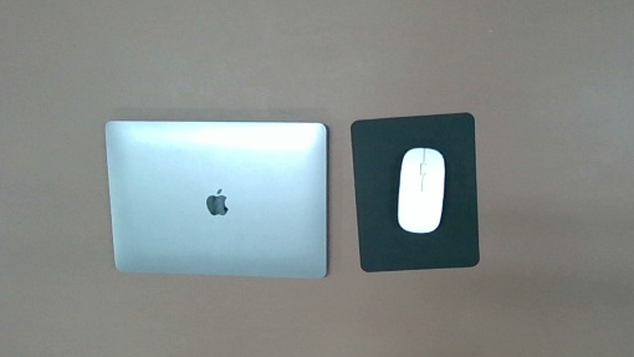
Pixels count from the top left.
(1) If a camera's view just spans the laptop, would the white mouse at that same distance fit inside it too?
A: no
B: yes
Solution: B
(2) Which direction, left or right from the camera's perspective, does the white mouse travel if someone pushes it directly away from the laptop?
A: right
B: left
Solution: A
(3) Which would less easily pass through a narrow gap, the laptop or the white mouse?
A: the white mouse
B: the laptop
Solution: B
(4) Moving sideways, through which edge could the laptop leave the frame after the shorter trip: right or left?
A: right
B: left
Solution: B
